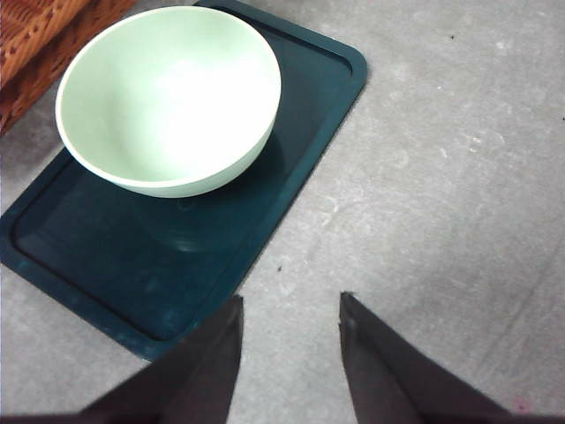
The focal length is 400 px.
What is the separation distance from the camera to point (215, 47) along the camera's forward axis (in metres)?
0.279

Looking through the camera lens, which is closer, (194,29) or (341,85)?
(194,29)

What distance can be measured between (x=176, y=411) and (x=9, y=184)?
288 mm

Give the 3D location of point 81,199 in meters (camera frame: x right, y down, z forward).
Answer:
(-0.145, -0.008, 0.278)

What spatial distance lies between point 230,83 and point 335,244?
13.7cm

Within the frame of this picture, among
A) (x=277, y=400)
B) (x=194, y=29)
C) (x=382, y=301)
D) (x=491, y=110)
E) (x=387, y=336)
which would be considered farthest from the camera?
(x=491, y=110)

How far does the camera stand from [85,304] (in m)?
0.246

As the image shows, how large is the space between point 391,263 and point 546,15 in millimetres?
264

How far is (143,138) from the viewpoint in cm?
28.6

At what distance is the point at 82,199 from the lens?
0.278 metres

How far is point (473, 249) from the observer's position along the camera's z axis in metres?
0.261

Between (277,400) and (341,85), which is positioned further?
(341,85)

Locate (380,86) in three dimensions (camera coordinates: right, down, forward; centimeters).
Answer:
(7.1, -9.8, 31.3)

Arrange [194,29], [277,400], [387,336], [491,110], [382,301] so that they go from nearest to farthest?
[387,336] → [277,400] → [382,301] → [194,29] → [491,110]

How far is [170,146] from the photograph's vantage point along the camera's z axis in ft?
0.944

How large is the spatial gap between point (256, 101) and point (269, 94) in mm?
27

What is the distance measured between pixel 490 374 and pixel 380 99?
0.660 feet

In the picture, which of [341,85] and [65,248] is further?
[341,85]

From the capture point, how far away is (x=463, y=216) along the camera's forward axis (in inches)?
10.64

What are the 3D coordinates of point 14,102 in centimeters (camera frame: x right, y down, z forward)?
(-19.6, -7.7, 28.4)

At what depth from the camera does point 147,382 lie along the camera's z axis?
0.077 m

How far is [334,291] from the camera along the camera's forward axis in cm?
25.3

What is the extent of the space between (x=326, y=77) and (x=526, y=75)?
0.157 meters
